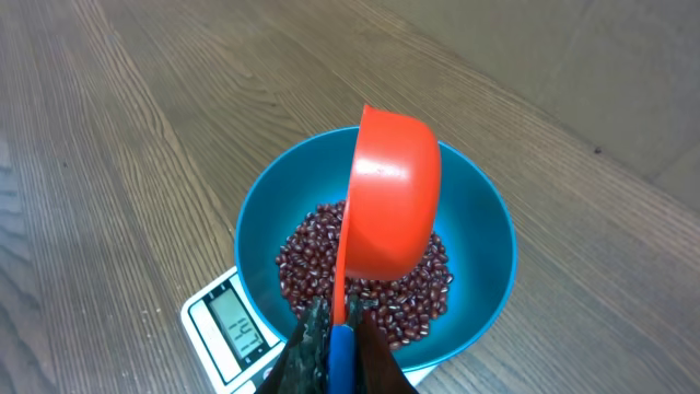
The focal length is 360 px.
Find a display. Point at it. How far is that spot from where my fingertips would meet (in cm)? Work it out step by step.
Where the fingertips would meet: pixel (346, 325), depth ≈ 9.5 cm
Display: pixel (232, 316), depth ≈ 27.0 cm
Ahead = object depth - fingertip depth = 27.0 - 9.5 = 17.5 cm
Right of the fingertips ≈ -8.7 cm
Down from the fingertips ≈ 5.8 cm
Distance = sqrt(ahead^2 + right^2 + down^2) = sqrt(17.5^2 + (-8.7)^2 + 5.8^2) = 20.4 cm
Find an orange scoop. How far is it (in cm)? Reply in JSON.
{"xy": [395, 174], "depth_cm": 11.5}
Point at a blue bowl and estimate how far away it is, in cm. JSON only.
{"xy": [302, 181], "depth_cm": 27.1}
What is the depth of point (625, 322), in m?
0.28
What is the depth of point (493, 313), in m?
0.18
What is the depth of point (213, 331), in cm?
26.4
